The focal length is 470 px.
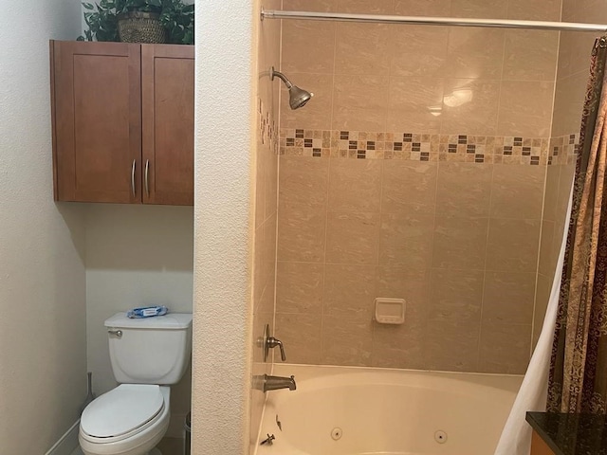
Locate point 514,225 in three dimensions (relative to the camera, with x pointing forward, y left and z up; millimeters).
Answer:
(2252, -1016, 11)

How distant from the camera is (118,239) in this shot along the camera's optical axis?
8.45 feet

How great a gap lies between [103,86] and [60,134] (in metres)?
0.31

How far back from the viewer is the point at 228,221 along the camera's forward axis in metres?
1.25

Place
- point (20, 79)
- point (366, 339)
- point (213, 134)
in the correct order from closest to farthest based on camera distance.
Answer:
point (213, 134), point (20, 79), point (366, 339)

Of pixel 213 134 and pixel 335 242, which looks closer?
pixel 213 134

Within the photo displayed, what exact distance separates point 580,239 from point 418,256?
3.24ft

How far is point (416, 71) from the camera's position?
2.19 metres

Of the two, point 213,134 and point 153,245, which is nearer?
point 213,134

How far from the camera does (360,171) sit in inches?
88.3

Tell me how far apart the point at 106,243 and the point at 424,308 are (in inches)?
68.2

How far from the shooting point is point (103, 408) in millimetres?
2176

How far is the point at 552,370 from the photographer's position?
1.38 meters

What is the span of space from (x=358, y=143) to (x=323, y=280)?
68 cm

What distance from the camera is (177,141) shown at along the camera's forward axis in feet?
7.27

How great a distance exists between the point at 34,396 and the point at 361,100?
2054 mm

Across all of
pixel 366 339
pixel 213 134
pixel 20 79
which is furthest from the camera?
pixel 366 339

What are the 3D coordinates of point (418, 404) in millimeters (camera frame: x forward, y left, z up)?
(2248, -554, -850)

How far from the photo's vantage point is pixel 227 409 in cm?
131

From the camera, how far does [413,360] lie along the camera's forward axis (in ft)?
7.72

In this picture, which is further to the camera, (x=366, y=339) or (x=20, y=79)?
(x=366, y=339)

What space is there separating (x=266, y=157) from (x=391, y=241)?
86 cm

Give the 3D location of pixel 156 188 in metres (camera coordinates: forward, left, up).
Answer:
(2.26, 0.71, 0.19)
